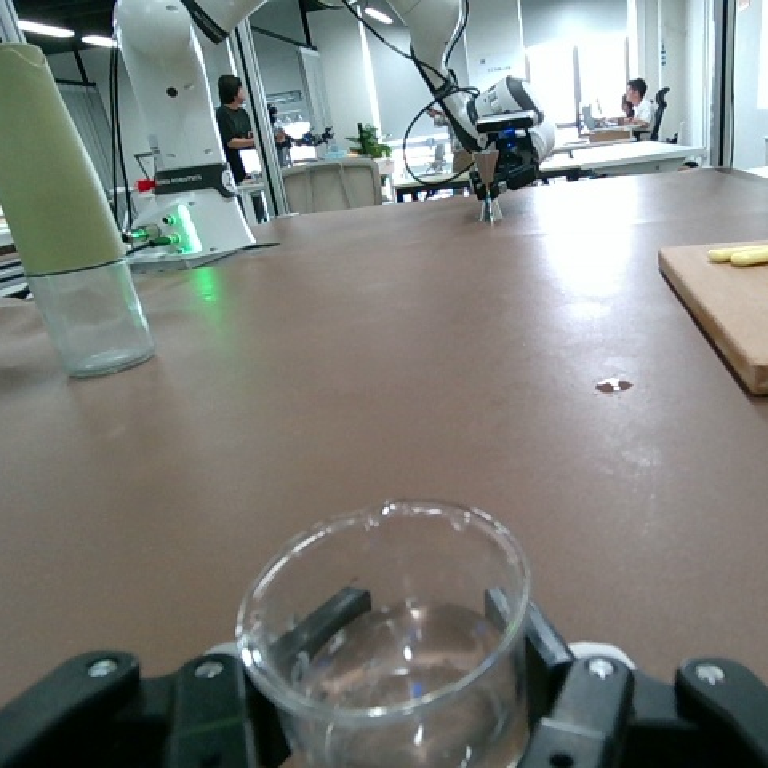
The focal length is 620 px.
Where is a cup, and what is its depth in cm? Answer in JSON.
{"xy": [384, 616], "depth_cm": 14.7}
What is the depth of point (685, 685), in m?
0.105
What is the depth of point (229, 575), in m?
0.227
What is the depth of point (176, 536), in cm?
25.5
